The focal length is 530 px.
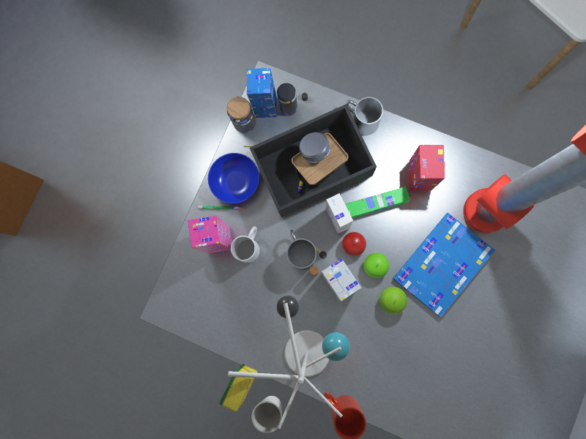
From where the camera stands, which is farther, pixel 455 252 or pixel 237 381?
pixel 455 252

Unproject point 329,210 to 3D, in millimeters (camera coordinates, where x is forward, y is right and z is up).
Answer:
(1482, 101, 26)

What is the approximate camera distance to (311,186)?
1587 mm

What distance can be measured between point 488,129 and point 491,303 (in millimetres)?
957

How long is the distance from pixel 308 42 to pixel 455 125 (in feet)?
2.37

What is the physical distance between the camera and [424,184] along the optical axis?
1475mm

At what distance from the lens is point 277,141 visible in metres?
1.52

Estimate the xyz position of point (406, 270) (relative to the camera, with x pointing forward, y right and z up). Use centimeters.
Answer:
(152.1, 32.7, -14.6)

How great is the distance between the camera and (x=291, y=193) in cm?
158.8

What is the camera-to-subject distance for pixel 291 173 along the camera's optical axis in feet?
5.24

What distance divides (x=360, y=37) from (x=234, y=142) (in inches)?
38.80

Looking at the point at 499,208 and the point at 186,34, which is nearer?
the point at 499,208

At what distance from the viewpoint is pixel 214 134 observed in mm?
2265

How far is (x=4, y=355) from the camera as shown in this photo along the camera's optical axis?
2184 mm

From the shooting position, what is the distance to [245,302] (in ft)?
5.10

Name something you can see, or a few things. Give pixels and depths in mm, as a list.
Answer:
- jar (241, 114): 1492 mm
- box (261, 92): 1430 mm
- sponge (237, 389): 1055 mm

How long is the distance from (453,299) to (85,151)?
1.65 metres
